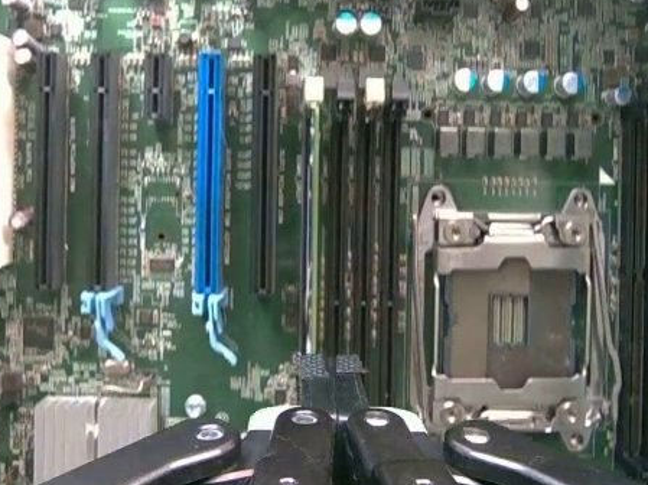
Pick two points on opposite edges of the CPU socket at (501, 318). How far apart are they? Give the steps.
Actual size: about 7.7 cm
Opposite edges: (411, 316), (607, 321)
Size in pixels = sqrt((607 - 411)^2 + (321 - 316)^2) = 196 px
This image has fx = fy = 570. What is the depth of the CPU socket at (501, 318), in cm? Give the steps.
Depth = focal length * actual size / size in pixels = 570 * 7.7 / 196 = 22.4 cm
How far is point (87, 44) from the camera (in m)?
0.221
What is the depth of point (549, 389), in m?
0.217
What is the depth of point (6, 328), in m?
0.220
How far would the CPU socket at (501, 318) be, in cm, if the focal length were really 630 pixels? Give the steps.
Depth = focal length * actual size / size in pixels = 630 * 7.7 / 196 = 24.8 cm
